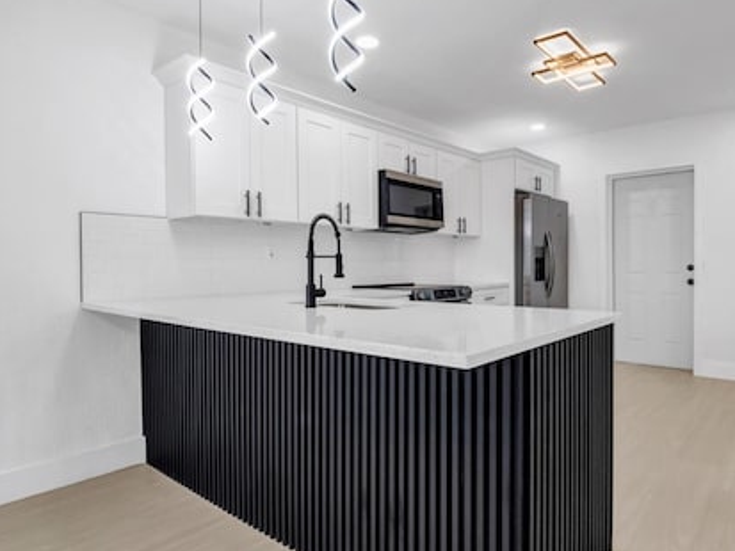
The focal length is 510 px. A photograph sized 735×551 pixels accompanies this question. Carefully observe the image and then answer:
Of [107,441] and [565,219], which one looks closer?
[107,441]

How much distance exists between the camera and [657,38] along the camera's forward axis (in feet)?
10.2

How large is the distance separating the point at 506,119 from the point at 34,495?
4.59m

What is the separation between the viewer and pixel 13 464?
9.11 feet

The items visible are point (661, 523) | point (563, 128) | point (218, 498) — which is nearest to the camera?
point (661, 523)

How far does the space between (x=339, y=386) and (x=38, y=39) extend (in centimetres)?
243

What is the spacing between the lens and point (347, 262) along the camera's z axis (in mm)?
4318

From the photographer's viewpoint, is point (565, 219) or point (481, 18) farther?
point (565, 219)

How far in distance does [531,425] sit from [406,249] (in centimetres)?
355

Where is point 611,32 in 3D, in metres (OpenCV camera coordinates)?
(1.54, -1.53, 3.06)

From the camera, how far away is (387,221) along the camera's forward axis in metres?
4.06

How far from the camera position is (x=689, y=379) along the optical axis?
451 cm

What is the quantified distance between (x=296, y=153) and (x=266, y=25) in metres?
0.77

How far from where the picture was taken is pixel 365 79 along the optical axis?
13.4 feet

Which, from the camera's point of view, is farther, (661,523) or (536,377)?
(661,523)

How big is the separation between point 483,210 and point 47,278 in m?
3.59

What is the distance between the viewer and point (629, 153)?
513 centimetres

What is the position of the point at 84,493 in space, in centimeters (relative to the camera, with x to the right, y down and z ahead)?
(-139, 110, 279)

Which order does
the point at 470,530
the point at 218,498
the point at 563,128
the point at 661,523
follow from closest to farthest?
the point at 470,530 < the point at 661,523 < the point at 218,498 < the point at 563,128

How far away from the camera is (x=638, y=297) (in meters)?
5.28

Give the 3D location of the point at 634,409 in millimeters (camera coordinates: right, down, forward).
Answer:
(2034, 1023, 3657)

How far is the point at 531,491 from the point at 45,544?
2050mm

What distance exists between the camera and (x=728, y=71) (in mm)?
3576
